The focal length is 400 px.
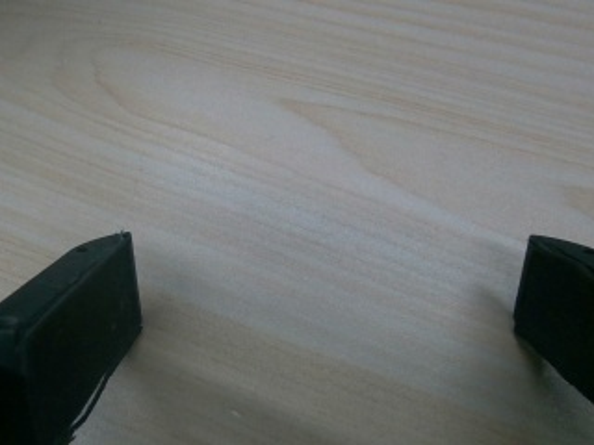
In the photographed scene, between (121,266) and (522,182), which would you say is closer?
(121,266)

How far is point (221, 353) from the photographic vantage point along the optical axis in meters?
0.093

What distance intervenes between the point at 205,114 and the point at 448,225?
0.080 meters

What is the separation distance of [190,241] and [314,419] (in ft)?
0.173

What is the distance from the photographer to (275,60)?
0.453 feet

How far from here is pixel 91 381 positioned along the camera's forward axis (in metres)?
0.067

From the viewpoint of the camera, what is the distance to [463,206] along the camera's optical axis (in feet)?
0.364

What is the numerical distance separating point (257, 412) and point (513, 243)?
77mm

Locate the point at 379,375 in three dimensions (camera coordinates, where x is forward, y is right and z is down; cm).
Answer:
(9.1, 1.9, 3.5)

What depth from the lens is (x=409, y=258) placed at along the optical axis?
0.342ft

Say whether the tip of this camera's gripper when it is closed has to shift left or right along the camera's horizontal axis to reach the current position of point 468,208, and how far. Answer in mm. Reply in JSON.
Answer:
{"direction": "right", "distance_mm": 40}

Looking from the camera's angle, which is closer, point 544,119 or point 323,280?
point 323,280

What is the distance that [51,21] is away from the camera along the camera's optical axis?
0.147 metres

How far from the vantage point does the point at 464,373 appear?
91 mm

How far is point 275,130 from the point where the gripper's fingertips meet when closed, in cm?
3.8

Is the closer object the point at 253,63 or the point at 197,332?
the point at 197,332

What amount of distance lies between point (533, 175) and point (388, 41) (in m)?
0.067

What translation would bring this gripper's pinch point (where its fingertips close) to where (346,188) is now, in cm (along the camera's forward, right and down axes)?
(0.1, 0.7, -1.6)

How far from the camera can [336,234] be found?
107 mm

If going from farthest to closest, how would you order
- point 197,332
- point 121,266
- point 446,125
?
point 446,125
point 197,332
point 121,266

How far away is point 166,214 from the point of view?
0.110m

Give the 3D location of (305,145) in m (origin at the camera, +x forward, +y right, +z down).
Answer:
(0.121, 0.002, -0.023)

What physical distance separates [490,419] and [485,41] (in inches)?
4.85

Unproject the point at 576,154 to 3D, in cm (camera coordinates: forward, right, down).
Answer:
(12.0, 8.2, -2.0)

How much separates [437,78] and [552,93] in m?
0.036

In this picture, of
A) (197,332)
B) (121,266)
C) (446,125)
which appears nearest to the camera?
(121,266)

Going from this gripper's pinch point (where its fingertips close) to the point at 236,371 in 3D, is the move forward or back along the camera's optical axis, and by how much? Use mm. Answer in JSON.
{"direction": "back", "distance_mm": 21}
